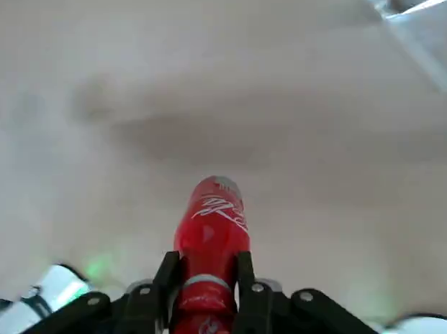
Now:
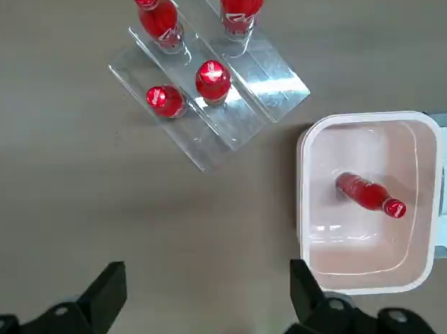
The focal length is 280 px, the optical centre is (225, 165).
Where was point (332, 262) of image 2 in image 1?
out of view
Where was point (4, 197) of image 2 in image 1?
[178, 127]
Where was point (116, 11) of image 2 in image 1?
out of view
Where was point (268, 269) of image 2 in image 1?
out of view
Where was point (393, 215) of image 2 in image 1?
out of view
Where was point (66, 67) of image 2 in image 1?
out of view
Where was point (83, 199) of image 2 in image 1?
[261, 130]
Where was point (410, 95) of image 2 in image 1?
out of view
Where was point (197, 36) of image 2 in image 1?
out of view
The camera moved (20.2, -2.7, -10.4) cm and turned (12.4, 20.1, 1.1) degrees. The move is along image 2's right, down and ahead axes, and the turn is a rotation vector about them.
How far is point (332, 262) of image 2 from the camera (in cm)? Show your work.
Same point in image 1: out of view, so can't triangulate
Estimated depth ≈ 58.5 cm
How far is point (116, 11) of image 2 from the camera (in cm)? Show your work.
Same point in image 1: out of view, so can't triangulate
Estimated depth ≈ 55.6 cm
